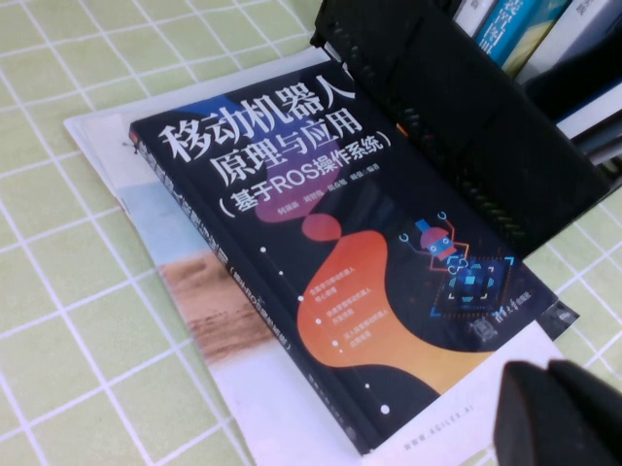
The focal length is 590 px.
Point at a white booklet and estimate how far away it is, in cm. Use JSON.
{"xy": [288, 426], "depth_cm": 31.1}
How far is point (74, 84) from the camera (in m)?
0.403
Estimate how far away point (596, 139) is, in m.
0.355
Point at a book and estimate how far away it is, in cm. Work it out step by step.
Location: (357, 252)
Edge pixels: (232, 91), (462, 380)
Apparent size = sqrt((462 - 232)^2 + (380 - 91)^2) = 369 px
True size ≈ 24.1 cm
Distance = focal length * true size / apparent size = 590 * 24.1 / 369 = 38.5 cm
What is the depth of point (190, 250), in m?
0.353
